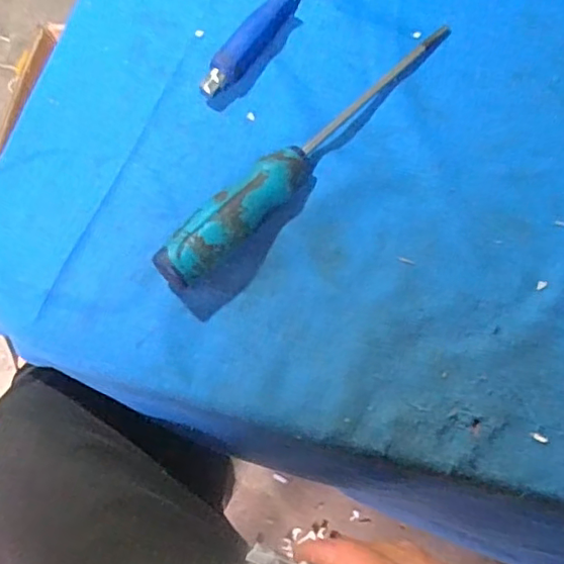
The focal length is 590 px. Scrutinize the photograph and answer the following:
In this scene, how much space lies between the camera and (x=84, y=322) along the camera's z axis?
1.093ft

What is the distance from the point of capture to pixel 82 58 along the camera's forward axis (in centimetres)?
39.5

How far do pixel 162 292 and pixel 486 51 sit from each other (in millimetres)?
265

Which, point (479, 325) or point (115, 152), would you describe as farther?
point (115, 152)

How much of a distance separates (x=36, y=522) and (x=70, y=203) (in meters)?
0.18

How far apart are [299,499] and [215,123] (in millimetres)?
666

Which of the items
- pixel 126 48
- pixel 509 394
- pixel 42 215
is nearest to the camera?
pixel 509 394

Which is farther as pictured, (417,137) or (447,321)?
(417,137)

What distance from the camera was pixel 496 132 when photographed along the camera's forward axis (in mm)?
371

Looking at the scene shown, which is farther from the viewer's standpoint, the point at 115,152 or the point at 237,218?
the point at 115,152

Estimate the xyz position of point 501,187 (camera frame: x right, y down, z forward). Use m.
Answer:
(0.133, -0.057, 0.356)

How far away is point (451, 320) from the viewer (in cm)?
32.6

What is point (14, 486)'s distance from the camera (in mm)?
321

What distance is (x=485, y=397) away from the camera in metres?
0.31

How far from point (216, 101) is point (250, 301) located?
137mm

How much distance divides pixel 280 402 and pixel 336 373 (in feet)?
0.11

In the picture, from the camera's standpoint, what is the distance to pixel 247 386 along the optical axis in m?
0.32

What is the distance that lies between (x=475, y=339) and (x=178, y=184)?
0.20 metres

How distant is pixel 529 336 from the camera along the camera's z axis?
1.056 feet

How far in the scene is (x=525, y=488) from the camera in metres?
0.30

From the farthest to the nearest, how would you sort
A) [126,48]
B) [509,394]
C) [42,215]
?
[126,48], [42,215], [509,394]

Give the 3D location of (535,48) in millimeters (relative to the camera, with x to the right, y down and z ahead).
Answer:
(169, -156, 393)

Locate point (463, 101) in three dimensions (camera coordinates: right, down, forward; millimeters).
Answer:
(117, -116, 379)
